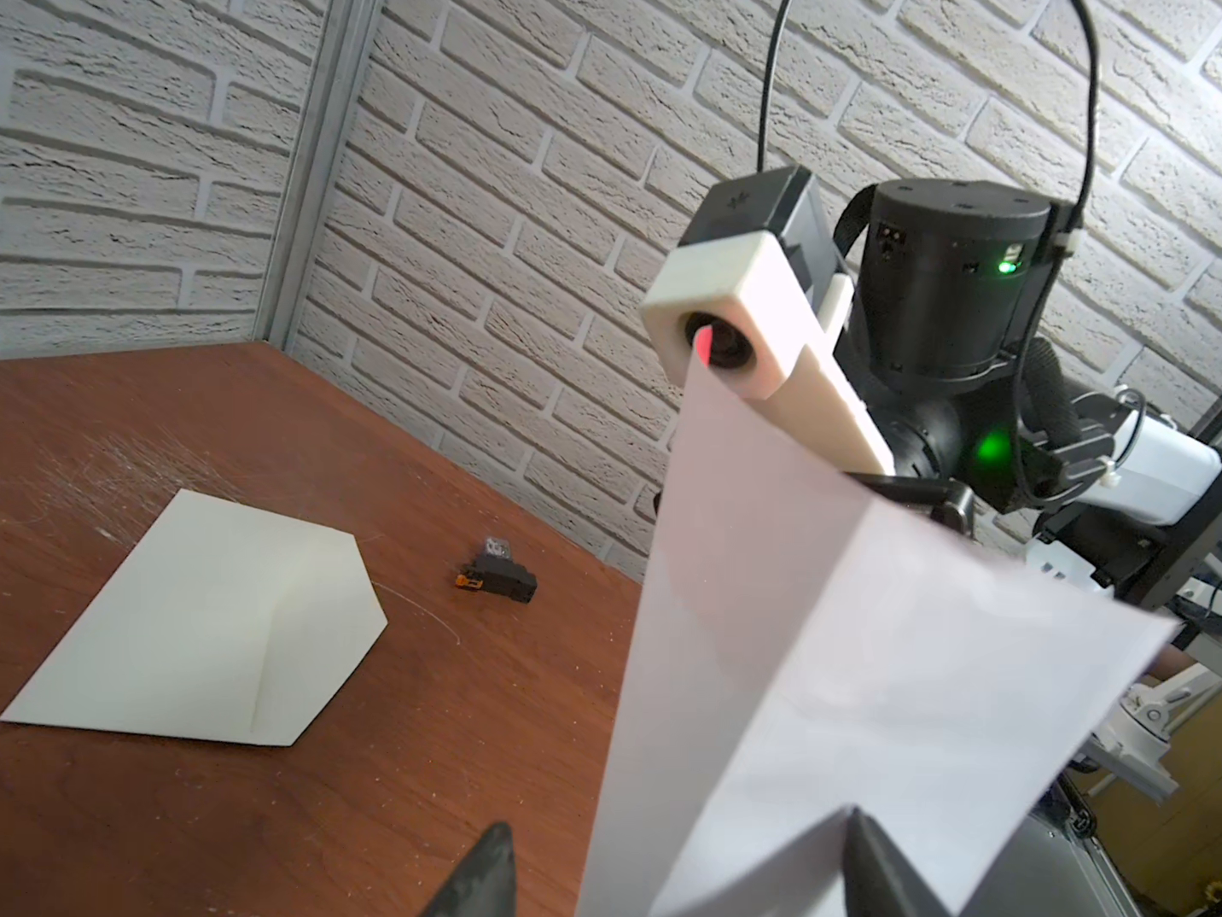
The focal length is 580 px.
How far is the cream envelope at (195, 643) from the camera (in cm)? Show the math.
Real size ~ 16.4 cm
Edge pixels: (111, 576), (304, 729)
Size in pixels = sqrt((304 - 111)**2 + (729 - 576)**2) = 246 px
Distance from the camera = focal length * real size / size in pixels = 580 * 16.4 / 246 = 38.7 cm
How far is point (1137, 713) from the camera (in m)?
1.125
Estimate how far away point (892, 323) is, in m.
0.207
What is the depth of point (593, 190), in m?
0.650
